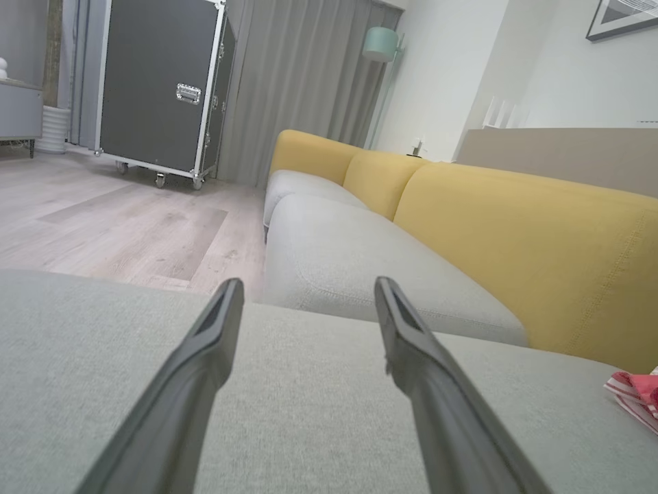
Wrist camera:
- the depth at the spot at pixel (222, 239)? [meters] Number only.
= 1.739
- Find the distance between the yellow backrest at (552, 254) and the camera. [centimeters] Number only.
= 81.3
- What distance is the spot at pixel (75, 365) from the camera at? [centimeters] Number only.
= 23.8
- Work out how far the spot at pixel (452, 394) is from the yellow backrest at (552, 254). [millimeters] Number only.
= 900
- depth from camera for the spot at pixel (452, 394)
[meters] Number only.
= 0.066
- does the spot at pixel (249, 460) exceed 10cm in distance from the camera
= yep
